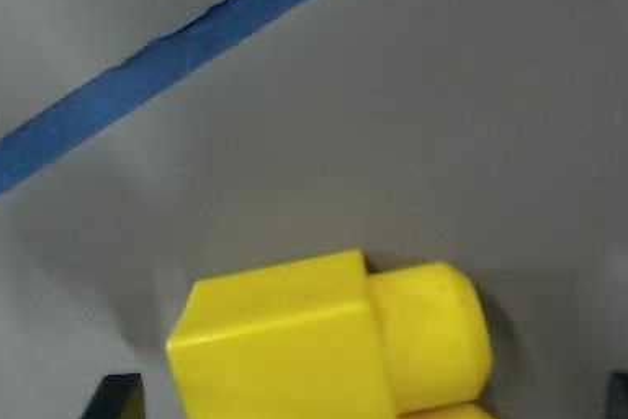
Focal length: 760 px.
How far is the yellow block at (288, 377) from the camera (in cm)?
13.9
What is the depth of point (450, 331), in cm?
13.9
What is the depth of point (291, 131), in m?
0.16
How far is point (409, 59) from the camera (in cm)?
15.7
